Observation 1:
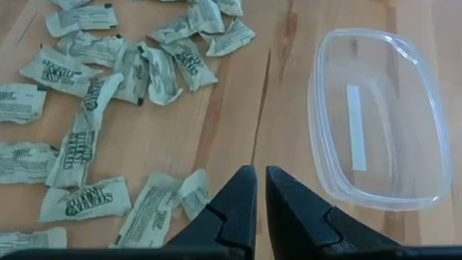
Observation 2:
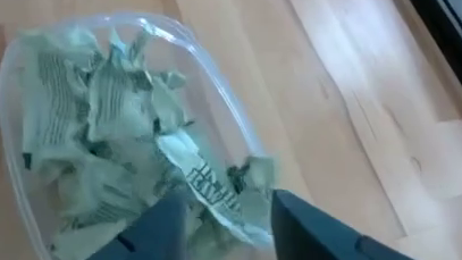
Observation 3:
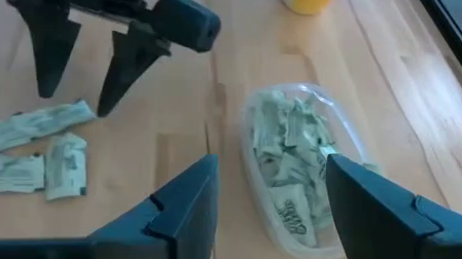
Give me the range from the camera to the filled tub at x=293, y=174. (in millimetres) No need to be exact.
251

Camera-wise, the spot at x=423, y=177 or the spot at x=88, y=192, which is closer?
spot at x=88, y=192

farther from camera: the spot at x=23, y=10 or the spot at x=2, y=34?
spot at x=2, y=34

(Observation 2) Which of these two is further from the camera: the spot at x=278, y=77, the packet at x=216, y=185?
spot at x=278, y=77

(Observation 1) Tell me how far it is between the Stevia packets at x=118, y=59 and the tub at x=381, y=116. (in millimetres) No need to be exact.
234

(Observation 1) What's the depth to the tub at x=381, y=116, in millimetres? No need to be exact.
292

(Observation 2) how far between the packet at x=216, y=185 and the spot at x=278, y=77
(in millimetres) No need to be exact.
128

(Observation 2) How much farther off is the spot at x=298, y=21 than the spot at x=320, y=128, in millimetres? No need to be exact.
41

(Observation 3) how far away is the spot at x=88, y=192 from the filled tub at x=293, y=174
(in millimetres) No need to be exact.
156

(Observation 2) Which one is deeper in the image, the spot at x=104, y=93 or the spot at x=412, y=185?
spot at x=412, y=185

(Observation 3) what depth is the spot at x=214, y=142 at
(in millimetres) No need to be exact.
305

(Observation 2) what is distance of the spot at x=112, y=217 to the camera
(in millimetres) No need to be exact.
135

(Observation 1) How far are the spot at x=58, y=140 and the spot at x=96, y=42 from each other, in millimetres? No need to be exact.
87

